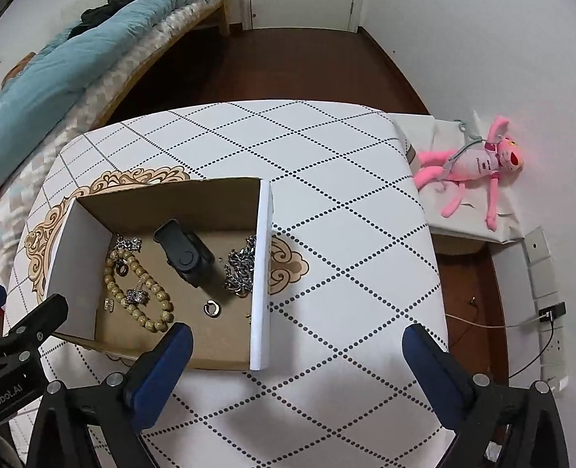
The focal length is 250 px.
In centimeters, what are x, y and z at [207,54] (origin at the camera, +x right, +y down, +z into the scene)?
(-54.8, -122.4, 132.9)

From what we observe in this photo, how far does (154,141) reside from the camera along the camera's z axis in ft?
0.947

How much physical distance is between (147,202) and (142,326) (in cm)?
10.3

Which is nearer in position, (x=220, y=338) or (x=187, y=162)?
(x=220, y=338)

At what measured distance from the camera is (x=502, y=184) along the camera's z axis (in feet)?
1.637

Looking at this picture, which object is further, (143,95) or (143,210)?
(143,95)

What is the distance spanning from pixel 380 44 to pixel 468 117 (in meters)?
1.094

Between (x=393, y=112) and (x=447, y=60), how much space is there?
0.394 metres

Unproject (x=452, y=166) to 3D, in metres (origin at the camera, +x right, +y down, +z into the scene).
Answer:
(0.438, -0.191, 0.560)

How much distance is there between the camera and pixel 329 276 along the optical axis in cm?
20.8

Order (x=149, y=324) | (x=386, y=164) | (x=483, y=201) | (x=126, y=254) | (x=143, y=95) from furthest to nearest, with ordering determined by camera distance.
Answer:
(x=143, y=95), (x=483, y=201), (x=386, y=164), (x=126, y=254), (x=149, y=324)

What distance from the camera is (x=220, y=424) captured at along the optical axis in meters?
0.151

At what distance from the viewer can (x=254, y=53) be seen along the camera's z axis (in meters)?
1.305

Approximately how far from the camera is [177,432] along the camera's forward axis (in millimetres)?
145

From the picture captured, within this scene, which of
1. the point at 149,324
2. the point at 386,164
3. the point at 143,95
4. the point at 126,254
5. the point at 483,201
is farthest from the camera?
the point at 143,95

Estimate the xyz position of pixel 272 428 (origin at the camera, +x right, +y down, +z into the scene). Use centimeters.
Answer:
(-1.4, 14.7, 15.1)

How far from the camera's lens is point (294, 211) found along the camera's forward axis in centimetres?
23.6

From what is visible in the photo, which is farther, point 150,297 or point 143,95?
point 143,95

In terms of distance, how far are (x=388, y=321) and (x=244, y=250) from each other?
0.441 feet

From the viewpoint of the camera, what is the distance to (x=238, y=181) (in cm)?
16.7

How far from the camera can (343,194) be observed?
0.807 ft

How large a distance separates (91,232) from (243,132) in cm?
20.4

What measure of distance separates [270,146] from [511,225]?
65.8cm
